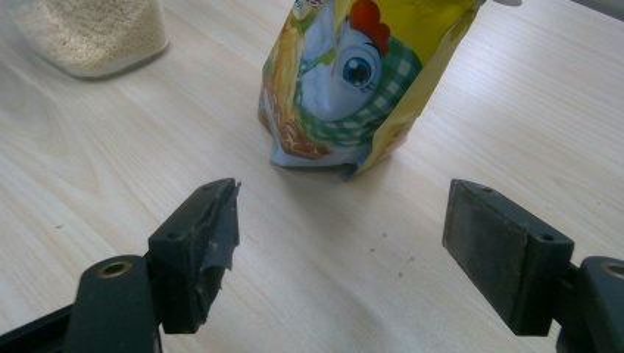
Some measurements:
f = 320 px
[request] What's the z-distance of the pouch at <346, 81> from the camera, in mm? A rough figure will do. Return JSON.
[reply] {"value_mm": 111}
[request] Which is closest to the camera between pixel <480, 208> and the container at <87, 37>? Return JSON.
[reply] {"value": "pixel <480, 208>"}
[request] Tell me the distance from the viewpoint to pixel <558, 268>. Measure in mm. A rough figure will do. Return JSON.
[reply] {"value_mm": 66}
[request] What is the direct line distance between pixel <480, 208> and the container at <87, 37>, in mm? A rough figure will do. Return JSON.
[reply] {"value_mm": 217}
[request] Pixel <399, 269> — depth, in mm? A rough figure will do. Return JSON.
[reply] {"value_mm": 147}
